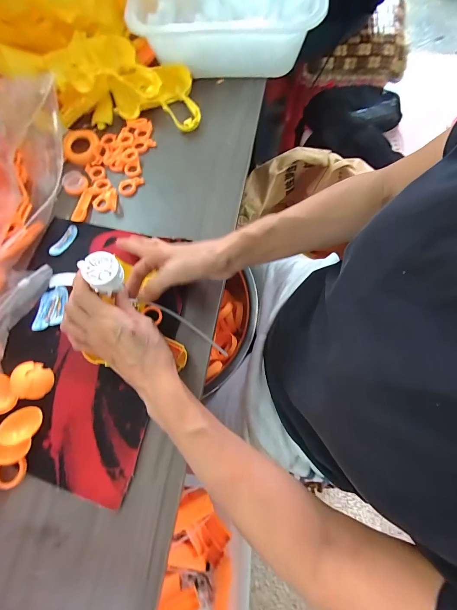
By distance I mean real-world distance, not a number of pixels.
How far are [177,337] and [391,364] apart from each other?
22.8 centimetres

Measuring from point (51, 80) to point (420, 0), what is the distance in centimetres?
200.7

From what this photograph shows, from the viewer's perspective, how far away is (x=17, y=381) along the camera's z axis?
31.7cm

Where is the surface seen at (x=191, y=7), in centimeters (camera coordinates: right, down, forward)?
(-5.9, -46.5, 43.0)

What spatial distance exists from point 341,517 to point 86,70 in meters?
0.675

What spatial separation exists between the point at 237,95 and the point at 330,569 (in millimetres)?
608

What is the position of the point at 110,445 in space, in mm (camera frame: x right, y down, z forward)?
(-133, 158, 310)

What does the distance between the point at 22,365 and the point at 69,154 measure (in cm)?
32.8

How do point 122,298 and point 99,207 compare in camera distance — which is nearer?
point 122,298

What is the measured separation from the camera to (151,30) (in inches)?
15.76

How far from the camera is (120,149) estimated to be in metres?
0.434

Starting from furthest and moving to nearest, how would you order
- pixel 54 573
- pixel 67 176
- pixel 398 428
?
1. pixel 67 176
2. pixel 54 573
3. pixel 398 428

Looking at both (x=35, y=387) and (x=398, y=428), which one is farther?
(x=35, y=387)

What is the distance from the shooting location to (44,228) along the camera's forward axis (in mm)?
398

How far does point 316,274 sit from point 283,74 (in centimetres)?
35.6

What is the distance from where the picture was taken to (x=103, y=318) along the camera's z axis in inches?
10.64

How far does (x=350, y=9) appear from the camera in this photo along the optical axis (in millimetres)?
775

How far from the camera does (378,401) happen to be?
17.7cm

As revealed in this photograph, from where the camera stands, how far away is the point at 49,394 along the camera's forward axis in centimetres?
33.5

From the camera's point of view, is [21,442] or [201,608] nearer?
[21,442]

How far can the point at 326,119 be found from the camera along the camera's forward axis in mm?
754

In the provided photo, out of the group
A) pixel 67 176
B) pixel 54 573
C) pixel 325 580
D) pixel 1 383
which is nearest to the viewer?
pixel 325 580

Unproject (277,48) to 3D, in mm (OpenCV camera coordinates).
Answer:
(74, -385, 413)
